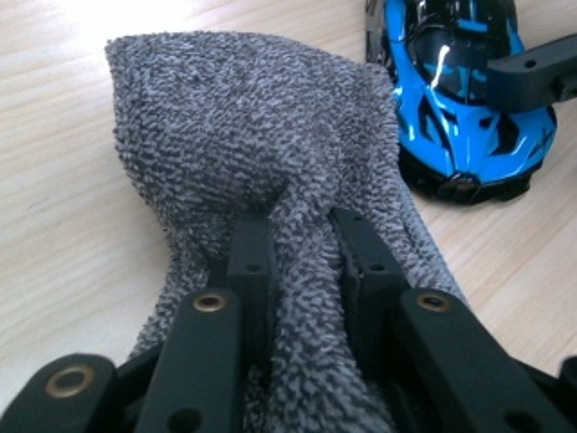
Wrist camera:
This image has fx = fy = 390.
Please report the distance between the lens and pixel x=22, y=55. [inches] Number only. 6.2
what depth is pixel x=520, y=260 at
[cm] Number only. 15.1
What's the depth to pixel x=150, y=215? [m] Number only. 0.132
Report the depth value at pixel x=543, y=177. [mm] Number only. 175
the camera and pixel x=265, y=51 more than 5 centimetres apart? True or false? true
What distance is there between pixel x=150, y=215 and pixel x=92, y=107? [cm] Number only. 5.7
